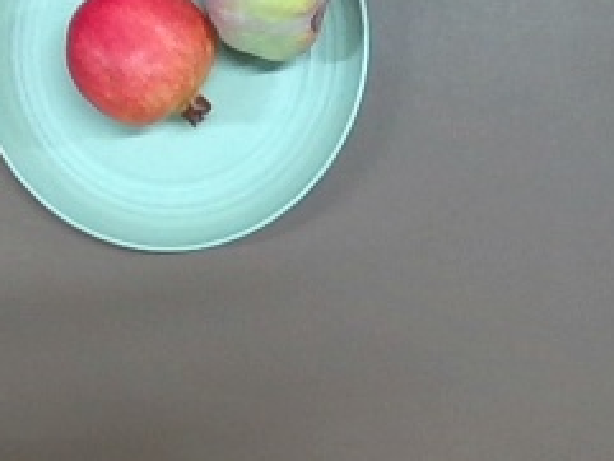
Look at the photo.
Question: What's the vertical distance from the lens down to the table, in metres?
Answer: 0.60 meters

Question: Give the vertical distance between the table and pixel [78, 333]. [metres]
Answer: 0.00 meters

